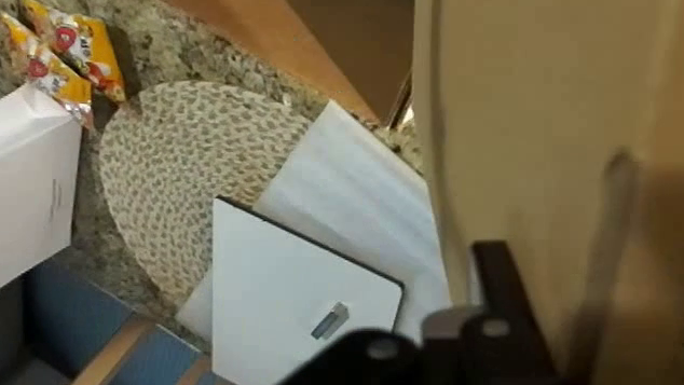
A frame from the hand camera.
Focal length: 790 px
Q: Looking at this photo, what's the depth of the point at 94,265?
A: Looks like 979 millimetres.
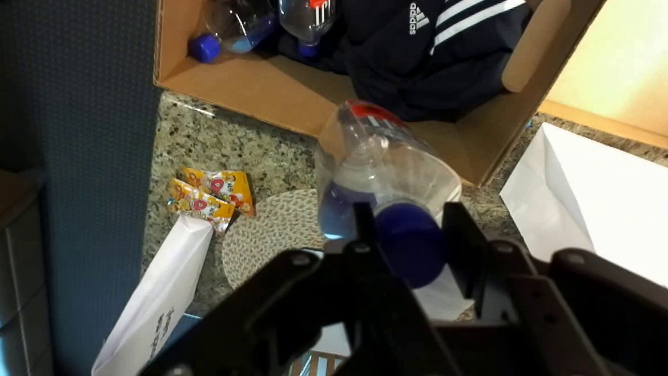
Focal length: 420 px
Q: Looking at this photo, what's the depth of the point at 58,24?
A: Looks like 1586 millimetres.
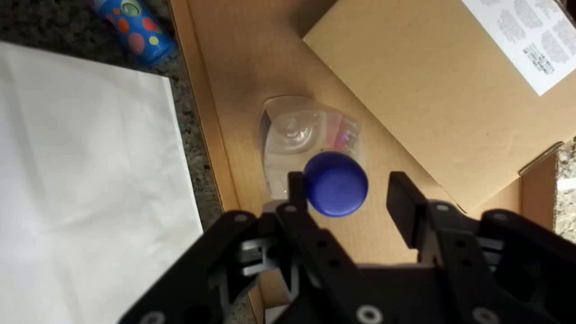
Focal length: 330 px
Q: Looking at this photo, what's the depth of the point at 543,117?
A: Looks like 288 millimetres.
